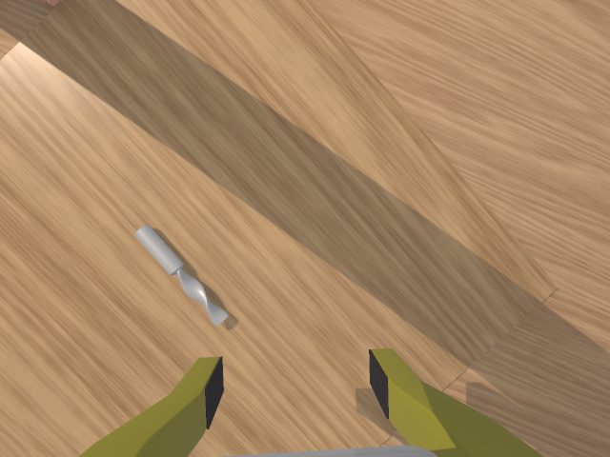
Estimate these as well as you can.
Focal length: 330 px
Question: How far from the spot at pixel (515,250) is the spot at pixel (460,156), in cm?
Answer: ~7.4 cm

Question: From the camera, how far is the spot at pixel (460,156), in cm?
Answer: Roughly 21.6 cm from the viewpoint.

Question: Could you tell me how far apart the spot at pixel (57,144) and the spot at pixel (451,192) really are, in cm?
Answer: My estimate is 25.7 cm.

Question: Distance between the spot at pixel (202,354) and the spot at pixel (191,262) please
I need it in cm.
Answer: Approximately 6.3 cm.

